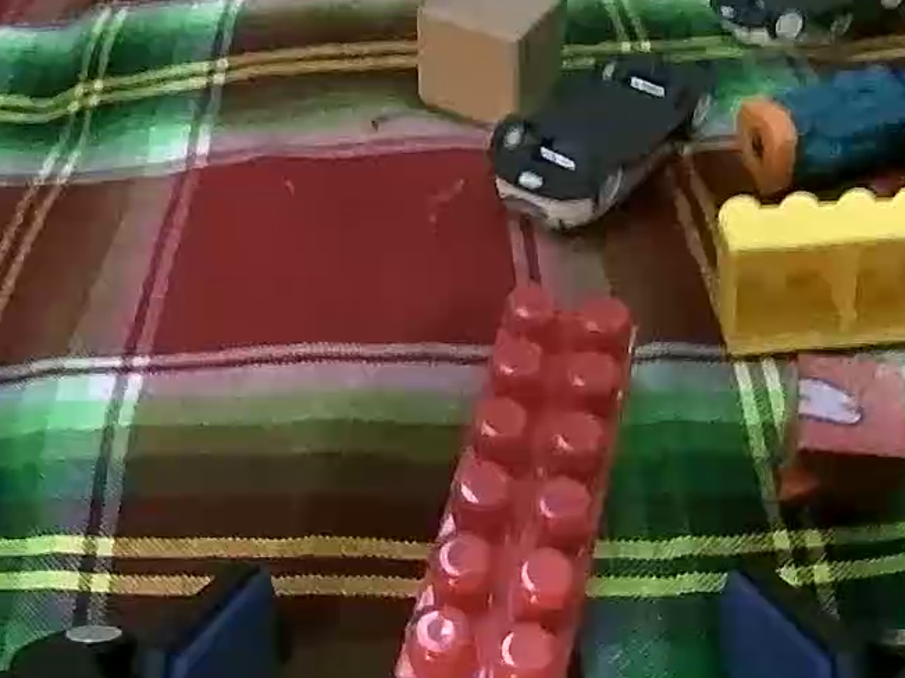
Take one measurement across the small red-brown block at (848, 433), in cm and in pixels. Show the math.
Actual span ~ 2.5 cm
Edge pixels: (845, 501), (852, 355)
Span in pixels = sqrt((852 - 845)**2 + (501 - 355)**2) = 146 px
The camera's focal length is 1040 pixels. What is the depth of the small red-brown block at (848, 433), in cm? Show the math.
Distance = focal length * actual span / span in pixels = 1040 * 2.5 / 146 = 17.8 cm
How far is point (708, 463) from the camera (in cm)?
18.2
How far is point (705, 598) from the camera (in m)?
0.165
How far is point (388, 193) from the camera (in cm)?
23.9
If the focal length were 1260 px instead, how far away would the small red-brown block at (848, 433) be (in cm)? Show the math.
Distance = focal length * actual span / span in pixels = 1260 * 2.5 / 146 = 21.6 cm
